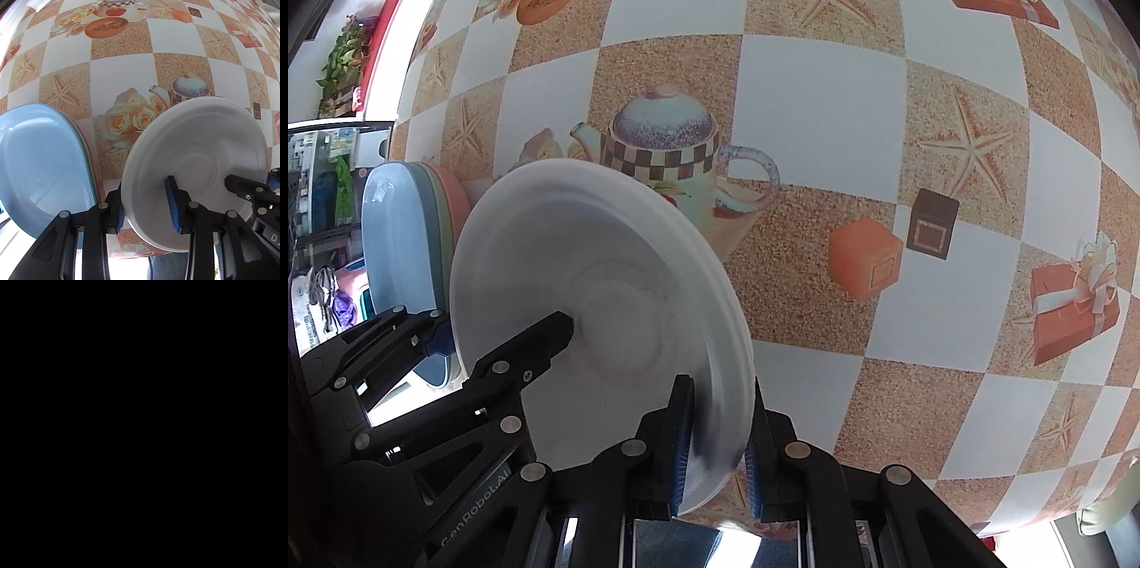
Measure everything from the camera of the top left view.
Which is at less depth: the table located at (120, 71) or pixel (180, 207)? The closer one is pixel (180, 207).
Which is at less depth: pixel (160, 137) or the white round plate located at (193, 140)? The closer one is pixel (160, 137).
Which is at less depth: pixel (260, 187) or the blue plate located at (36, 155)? The closer one is pixel (260, 187).
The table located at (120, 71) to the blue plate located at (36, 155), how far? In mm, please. I get 134 mm.
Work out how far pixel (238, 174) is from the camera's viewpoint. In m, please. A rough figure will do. The depth is 0.12 m.
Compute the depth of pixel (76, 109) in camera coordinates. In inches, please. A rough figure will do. It's 5 in away.
